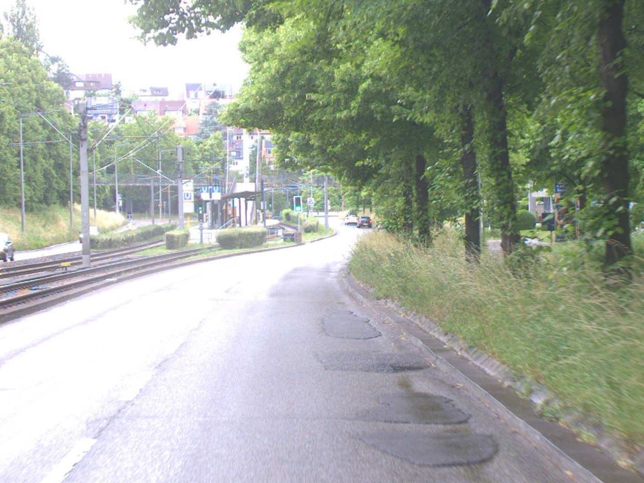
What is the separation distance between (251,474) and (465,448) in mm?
2023

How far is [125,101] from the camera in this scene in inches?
2869

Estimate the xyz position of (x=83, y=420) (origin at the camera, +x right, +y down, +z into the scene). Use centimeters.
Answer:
(-192, 144, 1425)

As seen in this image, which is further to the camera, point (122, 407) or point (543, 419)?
point (122, 407)

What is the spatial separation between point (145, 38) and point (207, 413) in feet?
34.6

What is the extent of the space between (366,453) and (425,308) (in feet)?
55.6

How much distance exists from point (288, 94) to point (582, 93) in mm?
20863

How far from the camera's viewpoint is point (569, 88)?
20.2 meters

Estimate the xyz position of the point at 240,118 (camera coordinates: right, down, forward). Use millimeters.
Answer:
(-1920, -2849, 41406)

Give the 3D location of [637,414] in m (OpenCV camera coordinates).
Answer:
(1.98, 1.08, 11.14)

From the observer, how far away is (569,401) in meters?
13.9

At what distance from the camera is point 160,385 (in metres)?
17.4

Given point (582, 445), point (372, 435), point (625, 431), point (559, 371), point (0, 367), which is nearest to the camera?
point (625, 431)

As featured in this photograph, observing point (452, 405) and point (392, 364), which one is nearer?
point (452, 405)

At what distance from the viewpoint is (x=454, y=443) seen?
12.9 m

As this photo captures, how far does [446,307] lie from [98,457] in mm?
15382

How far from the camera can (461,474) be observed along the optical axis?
37.6ft

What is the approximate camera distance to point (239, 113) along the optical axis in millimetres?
41357

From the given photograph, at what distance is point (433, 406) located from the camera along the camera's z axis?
15528mm

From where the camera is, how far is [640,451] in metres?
10.7

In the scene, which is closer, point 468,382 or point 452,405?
point 452,405

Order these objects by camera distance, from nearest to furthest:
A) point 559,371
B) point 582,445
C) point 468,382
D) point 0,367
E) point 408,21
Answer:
1. point 582,445
2. point 559,371
3. point 468,382
4. point 0,367
5. point 408,21

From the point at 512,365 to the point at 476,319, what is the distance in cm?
381
